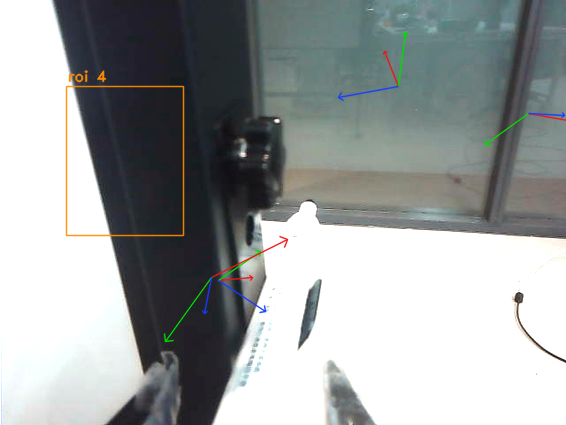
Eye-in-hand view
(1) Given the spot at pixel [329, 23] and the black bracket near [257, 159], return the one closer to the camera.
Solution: the black bracket near [257, 159]
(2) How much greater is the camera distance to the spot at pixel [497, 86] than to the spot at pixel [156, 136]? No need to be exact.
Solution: roughly 5 feet
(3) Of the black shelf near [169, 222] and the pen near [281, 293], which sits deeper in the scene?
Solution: the pen
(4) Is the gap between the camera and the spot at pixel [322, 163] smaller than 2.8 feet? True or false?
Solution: false
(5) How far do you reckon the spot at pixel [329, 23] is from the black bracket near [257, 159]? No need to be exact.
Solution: roughly 5 feet
